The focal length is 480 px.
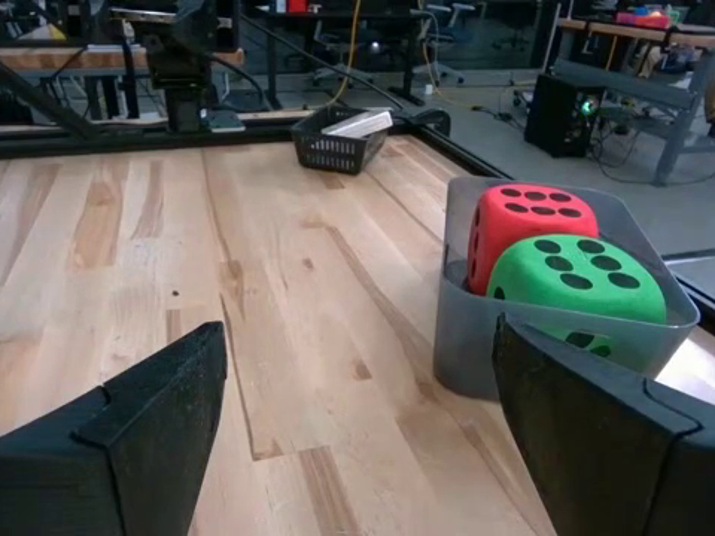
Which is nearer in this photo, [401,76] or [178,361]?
[178,361]

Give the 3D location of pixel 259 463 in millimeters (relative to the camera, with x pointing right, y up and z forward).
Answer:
(-54, -108, 266)

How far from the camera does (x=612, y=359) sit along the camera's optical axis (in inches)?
11.20

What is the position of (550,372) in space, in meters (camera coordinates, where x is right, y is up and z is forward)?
(0.033, -0.018, 0.085)

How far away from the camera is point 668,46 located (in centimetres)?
281.7

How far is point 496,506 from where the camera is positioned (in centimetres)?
25.8

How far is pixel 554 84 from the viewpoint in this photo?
10.601ft

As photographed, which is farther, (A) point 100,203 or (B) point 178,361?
(A) point 100,203

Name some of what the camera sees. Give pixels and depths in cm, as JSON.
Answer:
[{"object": "grey bin", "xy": [466, 350], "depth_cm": 30.3}]

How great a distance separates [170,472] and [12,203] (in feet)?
1.906

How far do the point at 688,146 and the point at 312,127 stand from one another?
10.449 feet

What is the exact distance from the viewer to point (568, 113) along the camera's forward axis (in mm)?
3168

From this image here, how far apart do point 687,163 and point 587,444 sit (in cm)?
395.2

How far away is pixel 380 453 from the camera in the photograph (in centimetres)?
28.0

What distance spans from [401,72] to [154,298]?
4602 mm

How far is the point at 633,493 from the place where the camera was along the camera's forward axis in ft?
0.222

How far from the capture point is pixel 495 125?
3839 millimetres

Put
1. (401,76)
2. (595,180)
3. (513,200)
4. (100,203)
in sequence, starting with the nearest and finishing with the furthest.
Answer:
1. (513,200)
2. (100,203)
3. (595,180)
4. (401,76)
